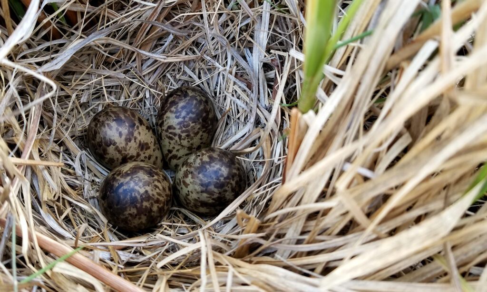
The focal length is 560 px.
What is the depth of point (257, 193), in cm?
22.9
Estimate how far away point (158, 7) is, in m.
0.259
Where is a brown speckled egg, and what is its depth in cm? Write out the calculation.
Position in the image: (185, 124)
Edges: (172, 169), (196, 87)
Size in pixels = sqrt((196 - 172)^2 + (169 - 87)^2) = 85 px
Actual size ≈ 4.0 cm
Depth = focal length * actual size / size in pixels = 560 * 4.0 / 85 = 26.4 cm
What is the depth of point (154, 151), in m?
0.268
